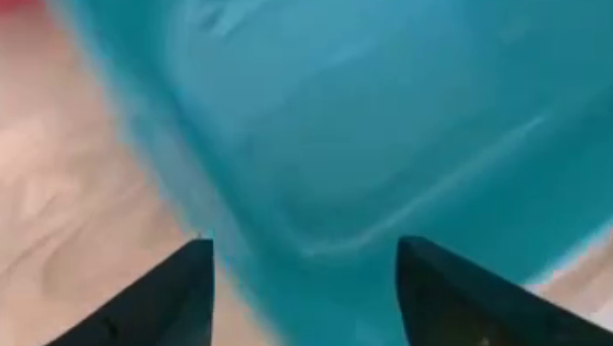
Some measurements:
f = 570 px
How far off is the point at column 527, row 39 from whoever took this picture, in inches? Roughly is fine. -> 10 in.
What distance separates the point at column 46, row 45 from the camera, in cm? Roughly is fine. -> 22 cm.
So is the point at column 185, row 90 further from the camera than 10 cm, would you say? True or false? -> True.
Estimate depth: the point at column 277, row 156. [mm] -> 238 mm.
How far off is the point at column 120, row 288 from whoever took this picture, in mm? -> 230 mm.
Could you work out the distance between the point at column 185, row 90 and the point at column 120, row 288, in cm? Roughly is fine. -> 9 cm.
